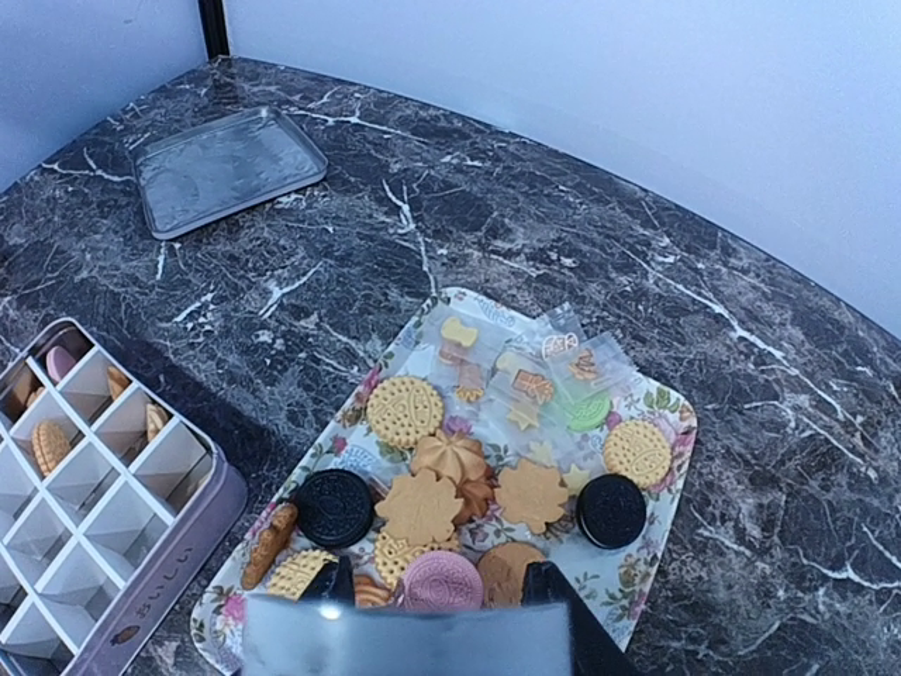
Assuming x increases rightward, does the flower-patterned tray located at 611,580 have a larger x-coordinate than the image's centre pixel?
yes
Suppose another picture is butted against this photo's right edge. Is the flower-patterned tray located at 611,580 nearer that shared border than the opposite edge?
yes
